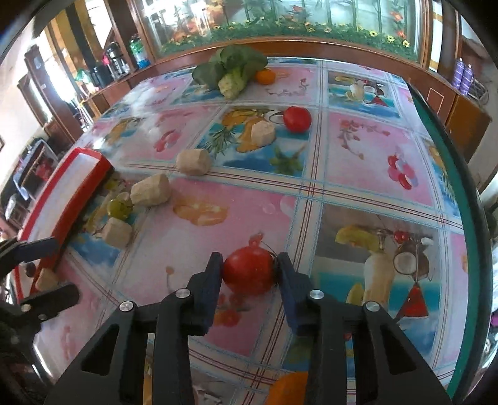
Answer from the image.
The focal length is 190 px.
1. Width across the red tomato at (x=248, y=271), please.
0.033 m
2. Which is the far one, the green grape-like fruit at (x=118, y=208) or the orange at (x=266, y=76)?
The orange
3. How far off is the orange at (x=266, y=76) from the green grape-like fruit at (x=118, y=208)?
0.291 m
